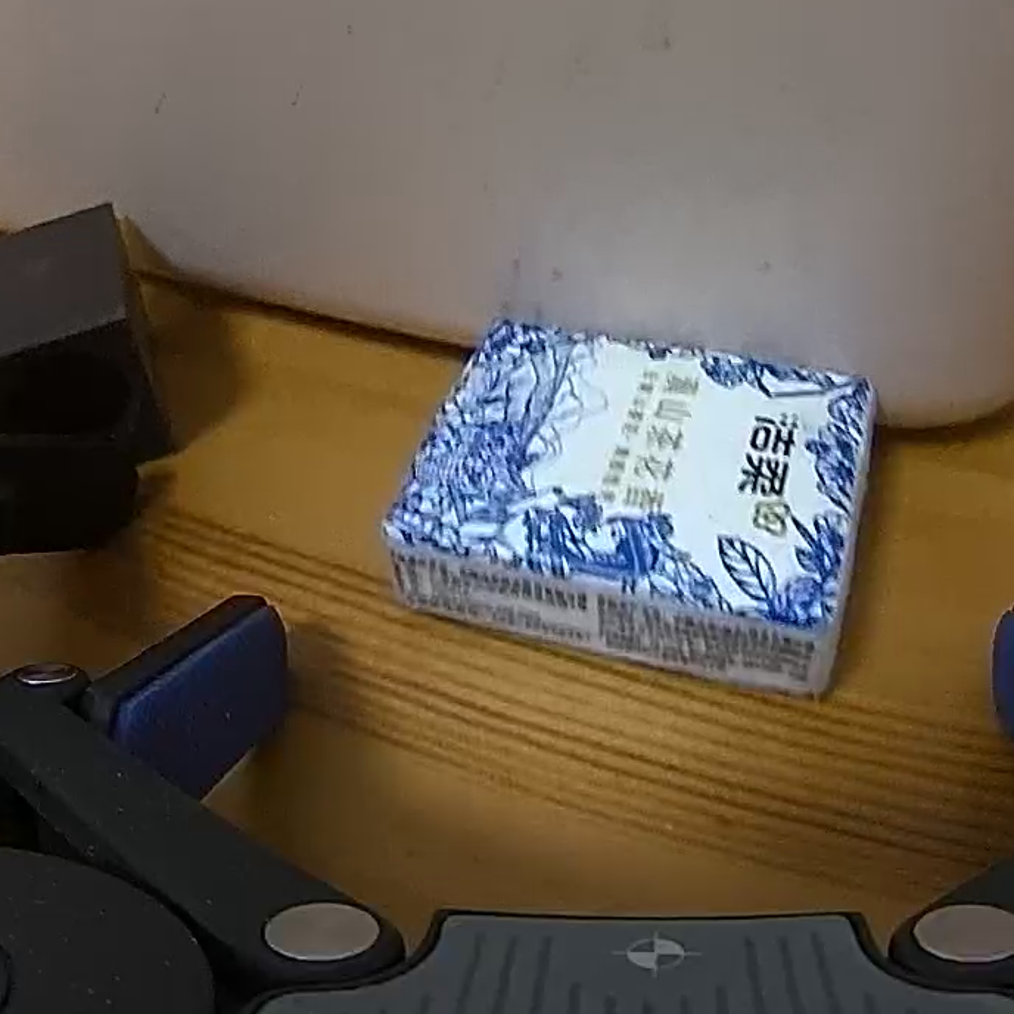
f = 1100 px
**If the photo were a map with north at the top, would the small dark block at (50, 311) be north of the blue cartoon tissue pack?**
yes

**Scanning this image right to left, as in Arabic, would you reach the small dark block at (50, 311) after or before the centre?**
after

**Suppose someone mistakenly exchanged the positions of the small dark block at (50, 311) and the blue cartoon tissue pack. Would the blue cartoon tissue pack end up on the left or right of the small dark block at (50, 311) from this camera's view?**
left

